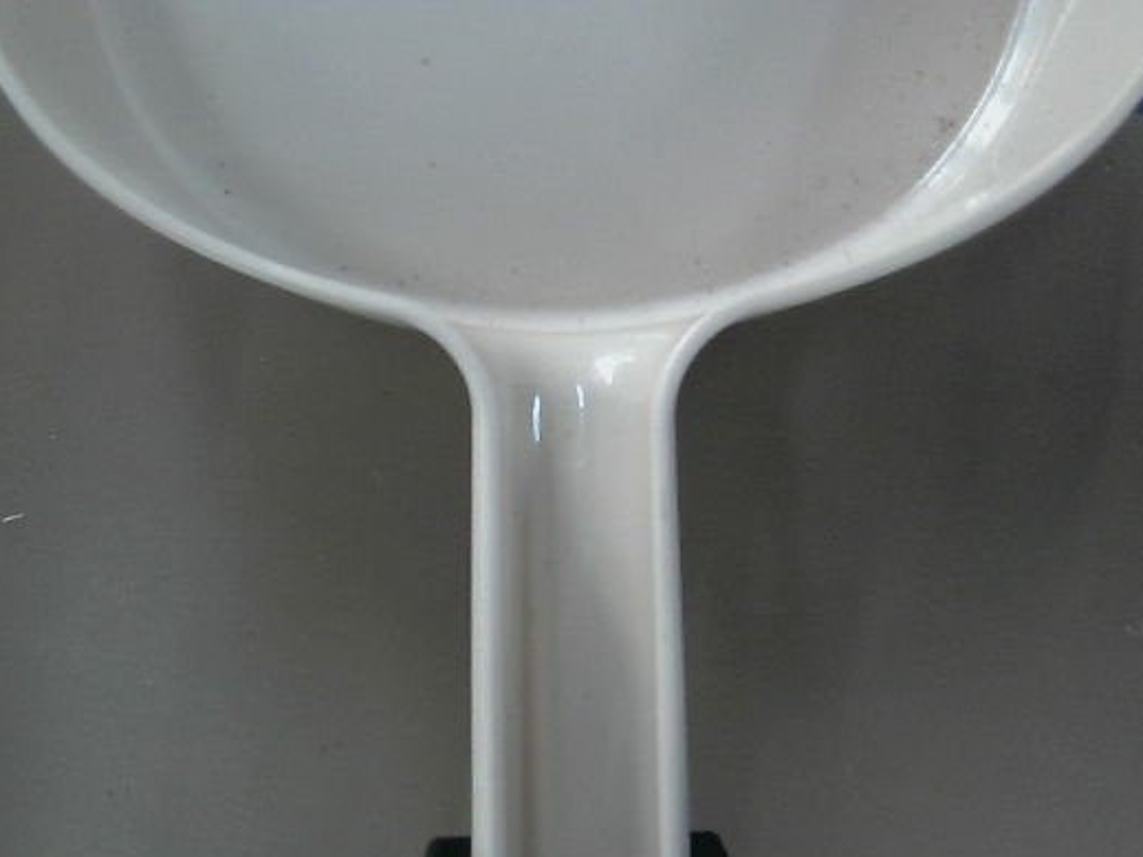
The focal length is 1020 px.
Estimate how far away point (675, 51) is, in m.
0.207
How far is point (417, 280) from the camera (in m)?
0.205
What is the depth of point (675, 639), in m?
0.141
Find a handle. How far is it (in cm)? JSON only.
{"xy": [580, 714], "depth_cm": 14.6}
